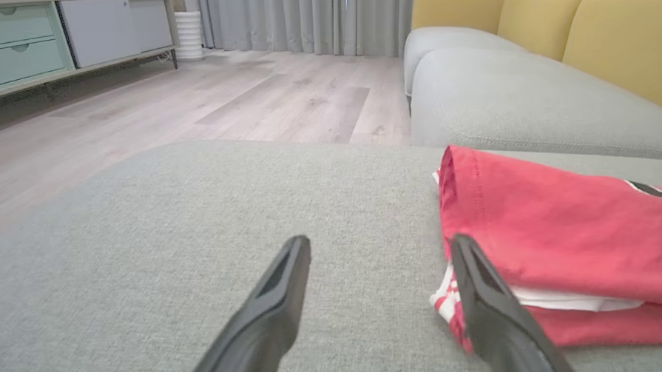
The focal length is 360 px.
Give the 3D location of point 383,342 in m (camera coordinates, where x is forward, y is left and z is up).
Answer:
(0.187, -0.028, -0.085)

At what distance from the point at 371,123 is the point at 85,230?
5.060ft

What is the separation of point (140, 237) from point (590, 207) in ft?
1.054

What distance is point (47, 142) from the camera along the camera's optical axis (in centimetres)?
156.4

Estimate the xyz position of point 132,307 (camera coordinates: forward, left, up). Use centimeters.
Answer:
(22.4, 11.8, -7.3)

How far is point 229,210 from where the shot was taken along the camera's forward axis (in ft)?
1.029

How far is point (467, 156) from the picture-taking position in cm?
25.1

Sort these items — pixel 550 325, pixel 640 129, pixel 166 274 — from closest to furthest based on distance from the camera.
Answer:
pixel 550 325 < pixel 166 274 < pixel 640 129

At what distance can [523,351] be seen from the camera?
0.061 m

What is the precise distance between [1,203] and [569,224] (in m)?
1.435

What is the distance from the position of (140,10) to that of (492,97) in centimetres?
248.8

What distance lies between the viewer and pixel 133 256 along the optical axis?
26.7 cm

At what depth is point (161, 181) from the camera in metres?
0.381

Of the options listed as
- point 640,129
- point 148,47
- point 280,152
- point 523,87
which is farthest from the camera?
point 148,47

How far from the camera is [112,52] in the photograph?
2.262 m

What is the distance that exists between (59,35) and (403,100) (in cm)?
175.3

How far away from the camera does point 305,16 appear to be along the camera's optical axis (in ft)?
11.851

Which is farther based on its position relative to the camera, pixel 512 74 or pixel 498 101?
pixel 512 74

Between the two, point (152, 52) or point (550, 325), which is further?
point (152, 52)

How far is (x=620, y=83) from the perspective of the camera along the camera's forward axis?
39.45 inches

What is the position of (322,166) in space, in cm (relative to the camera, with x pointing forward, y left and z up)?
(39.3, 0.9, 2.1)

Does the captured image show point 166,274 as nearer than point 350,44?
Yes

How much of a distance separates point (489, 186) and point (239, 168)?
0.846 ft
